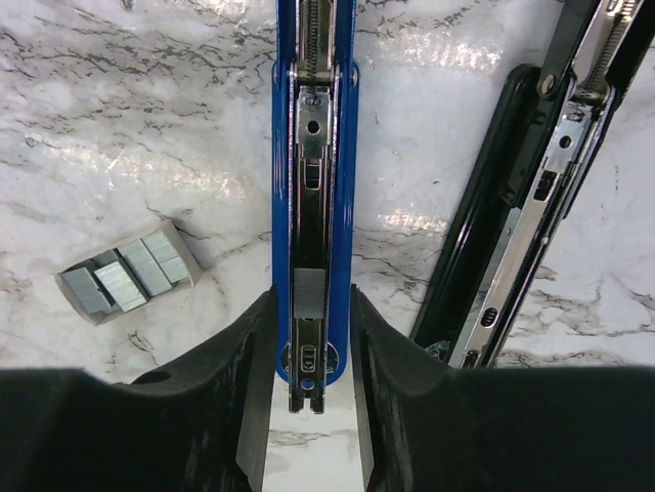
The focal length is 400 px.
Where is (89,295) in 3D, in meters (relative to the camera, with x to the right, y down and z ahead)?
(-0.106, 0.021, 0.176)

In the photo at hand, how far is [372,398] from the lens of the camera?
0.261 ft

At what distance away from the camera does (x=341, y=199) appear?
5.96 inches

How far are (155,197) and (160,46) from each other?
0.193 feet

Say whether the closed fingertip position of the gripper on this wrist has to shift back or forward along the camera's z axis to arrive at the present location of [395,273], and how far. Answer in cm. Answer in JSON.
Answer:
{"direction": "forward", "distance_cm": 3.6}

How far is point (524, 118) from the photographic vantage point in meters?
0.143

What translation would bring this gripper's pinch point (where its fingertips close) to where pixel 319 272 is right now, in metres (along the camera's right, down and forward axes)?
(0.002, -0.011, 0.001)

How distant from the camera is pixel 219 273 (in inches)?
7.30

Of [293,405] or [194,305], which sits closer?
[293,405]

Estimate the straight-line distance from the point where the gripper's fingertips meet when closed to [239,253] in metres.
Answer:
0.050

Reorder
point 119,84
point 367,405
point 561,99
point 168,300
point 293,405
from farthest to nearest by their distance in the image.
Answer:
point 168,300 → point 293,405 → point 119,84 → point 561,99 → point 367,405

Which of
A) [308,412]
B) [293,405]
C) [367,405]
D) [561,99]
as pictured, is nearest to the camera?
[367,405]

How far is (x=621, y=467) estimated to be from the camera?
0.029 metres

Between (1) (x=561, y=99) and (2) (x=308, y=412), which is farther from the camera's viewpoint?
(2) (x=308, y=412)

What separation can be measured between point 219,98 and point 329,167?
0.054m

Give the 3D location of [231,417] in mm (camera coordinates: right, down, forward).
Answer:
(-20, 34, 80)

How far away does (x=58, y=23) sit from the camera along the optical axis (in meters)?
0.143

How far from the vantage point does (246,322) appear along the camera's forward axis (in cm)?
11.2

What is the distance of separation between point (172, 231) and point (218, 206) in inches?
0.88

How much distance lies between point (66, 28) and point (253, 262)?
112mm

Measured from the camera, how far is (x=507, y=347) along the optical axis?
20.3cm

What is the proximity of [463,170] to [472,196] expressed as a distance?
0.45 inches

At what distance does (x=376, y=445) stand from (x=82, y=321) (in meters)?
0.180

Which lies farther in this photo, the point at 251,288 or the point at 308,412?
the point at 308,412

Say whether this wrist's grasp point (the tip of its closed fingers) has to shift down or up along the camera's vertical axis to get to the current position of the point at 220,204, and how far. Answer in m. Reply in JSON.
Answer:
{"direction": "up", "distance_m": 0.038}

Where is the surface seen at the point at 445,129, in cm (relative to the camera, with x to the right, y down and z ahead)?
(4.5, -4.7, 15.8)

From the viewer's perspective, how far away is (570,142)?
135 mm
